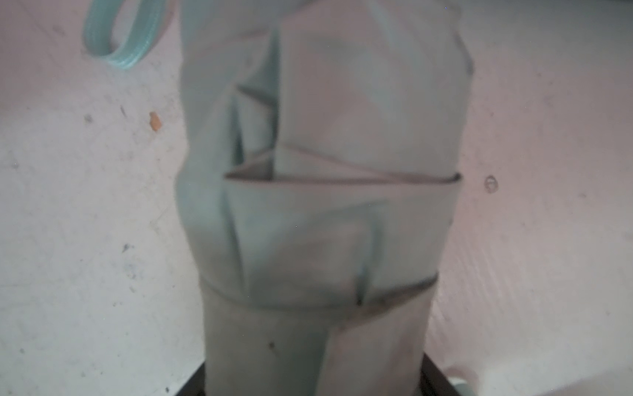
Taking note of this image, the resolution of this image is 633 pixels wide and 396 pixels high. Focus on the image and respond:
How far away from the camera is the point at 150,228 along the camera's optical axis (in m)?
0.099

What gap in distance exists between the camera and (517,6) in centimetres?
8.8

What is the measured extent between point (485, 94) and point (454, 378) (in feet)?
0.348

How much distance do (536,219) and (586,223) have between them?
19 millimetres

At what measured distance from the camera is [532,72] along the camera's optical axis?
0.297ft

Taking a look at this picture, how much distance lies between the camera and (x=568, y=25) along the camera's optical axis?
88 mm

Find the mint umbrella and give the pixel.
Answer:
(321, 174)

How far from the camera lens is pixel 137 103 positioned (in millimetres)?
95

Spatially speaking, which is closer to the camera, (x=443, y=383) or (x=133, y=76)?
(x=443, y=383)

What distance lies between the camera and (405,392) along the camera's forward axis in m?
0.066

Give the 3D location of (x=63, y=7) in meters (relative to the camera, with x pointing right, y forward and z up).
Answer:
(-0.094, 0.094, 0.066)

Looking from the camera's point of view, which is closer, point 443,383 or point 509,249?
point 443,383

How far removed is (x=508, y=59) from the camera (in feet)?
0.297

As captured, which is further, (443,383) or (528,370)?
(528,370)

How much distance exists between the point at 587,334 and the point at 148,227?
0.590 ft

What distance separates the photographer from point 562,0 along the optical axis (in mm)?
87

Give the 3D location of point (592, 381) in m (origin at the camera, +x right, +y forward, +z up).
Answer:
(0.112, 0.098, -0.069)

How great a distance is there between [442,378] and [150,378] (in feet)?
0.379
